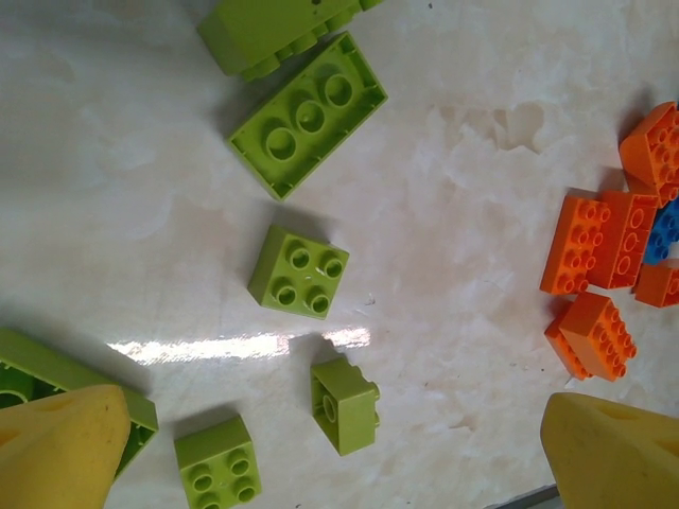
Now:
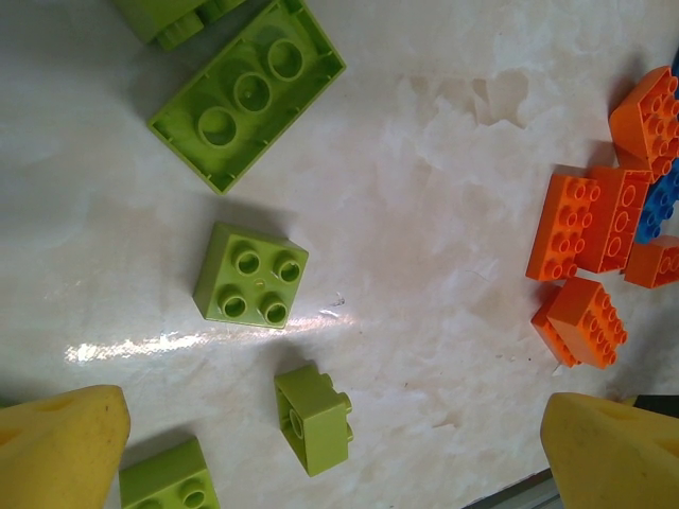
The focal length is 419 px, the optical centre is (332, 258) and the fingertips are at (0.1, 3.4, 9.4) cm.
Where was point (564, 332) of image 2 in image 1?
[576, 343]
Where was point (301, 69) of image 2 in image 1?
[351, 99]
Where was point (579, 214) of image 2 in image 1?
[591, 233]
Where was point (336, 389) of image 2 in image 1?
[366, 378]
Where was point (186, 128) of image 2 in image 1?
[256, 144]
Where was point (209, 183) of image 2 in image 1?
[270, 191]
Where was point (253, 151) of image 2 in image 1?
[308, 165]
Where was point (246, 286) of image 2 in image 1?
[296, 279]
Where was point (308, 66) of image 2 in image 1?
[356, 96]
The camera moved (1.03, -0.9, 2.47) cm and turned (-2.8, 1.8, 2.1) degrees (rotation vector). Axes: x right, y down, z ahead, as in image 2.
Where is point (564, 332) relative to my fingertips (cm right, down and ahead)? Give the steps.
In image 1: (576, 343)
Lens distortion: small
Corrected for the turn = (576, 343) rotated by (2.8, -1.8, -2.1) degrees = (559, 312)
Shift in y = 312 − 332 = -20 px
Pixels from centre = 312 − 258 = 54 px
Depth = (focal length × move down − pixels from centre × move ahead) / shift = (419 × (-0.9) − 54 × 2.47) / (-20) = (-377.1 − 133.38) / (-20) = -510.48 / (-20) = 25.5 cm
Right of the camera ≈ 14.3 cm
Down from the camera ≈ 4.6 cm
From the fingertips = (right, down, depth) − fingertips = (14.3, 4.6, 25.5) − (0.1, 3.4, 9.4) = (14.2, 1.2, 16.1) cm
Is that point where the fingertips would close? no
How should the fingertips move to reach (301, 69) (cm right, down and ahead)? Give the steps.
In image 1: (351, 99)
Lens distortion: small
Corrected for the turn = (351, 99) rotated by (2.8, -1.8, -2.1) degrees = (332, 75)
Shift in x = 332 − 301 = 31 px
Pixels from centre = 332 − 332 = 0 px
Depth = (focal length × move right − pixels from centre × move ahead) / shift = (419 × 1.03 − 0 × 2.47) / 31 = (431.57 − 0) / 31 = 431.57 / 31 = 13.9 cm
Right of the camera = (x − centre x) × depth / focal length = (301 − 332) × 13.9 / 419 = -1.0 cm
Down from the camera = (y − centre y) × depth / focal length = (69 − 258) × 13.9 / 419 = -6.3 cm
From the fingertips = (right, down, depth) − fingertips = (-1.0, -6.3, 13.9) − (0.1, 3.4, 9.4) = (-1.1, -9.7, 4.5) cm
Is that point where the fingertips would close? no
